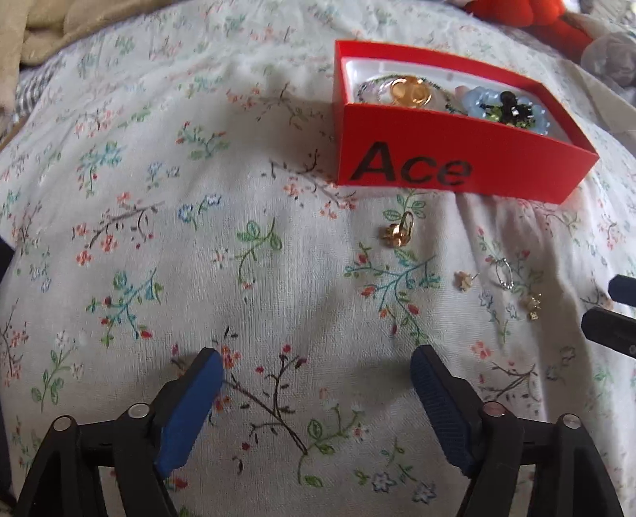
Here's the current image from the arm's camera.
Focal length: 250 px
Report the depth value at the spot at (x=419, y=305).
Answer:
13 cm
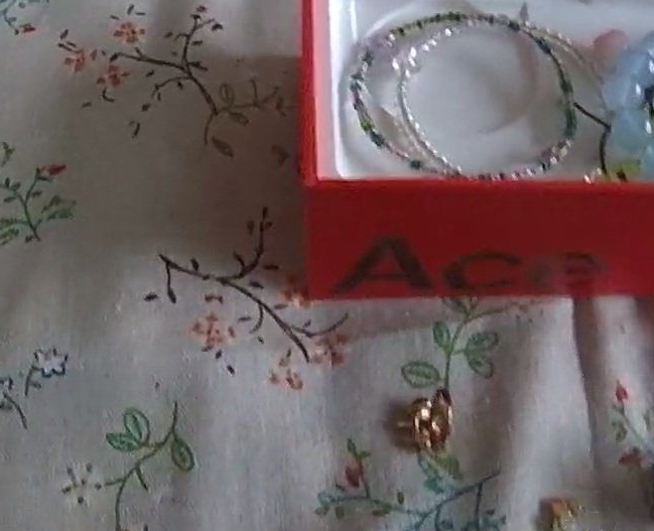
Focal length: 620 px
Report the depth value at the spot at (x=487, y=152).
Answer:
19 cm
